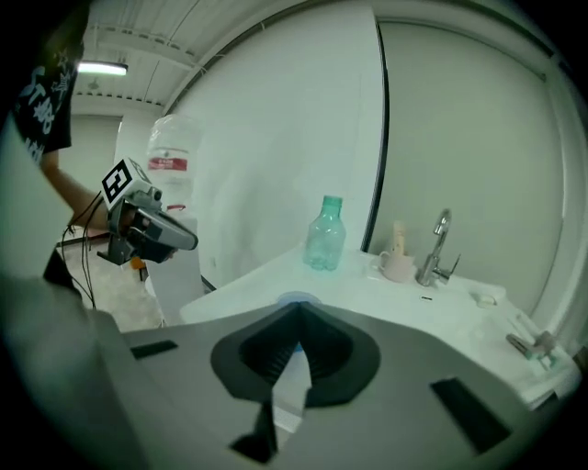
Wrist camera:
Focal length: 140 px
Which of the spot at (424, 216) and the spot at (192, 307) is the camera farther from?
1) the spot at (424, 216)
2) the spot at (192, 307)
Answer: 1)
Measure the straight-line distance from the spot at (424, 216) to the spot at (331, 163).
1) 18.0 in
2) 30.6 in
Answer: 1)
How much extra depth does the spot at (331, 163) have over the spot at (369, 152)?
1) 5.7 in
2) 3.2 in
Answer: 2)
